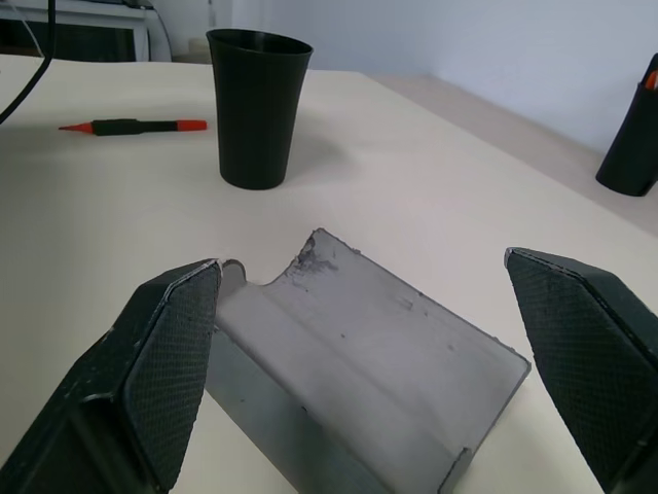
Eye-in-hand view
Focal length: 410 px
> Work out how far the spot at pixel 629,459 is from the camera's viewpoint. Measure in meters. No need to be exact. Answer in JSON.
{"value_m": 0.06}
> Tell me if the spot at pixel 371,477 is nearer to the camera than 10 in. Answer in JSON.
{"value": true}
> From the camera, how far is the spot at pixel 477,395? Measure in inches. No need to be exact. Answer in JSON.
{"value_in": 8}
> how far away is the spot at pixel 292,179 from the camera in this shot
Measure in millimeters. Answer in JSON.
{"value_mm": 372}
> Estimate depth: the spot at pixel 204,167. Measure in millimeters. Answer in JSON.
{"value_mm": 363}
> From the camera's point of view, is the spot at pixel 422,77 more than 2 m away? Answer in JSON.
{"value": false}
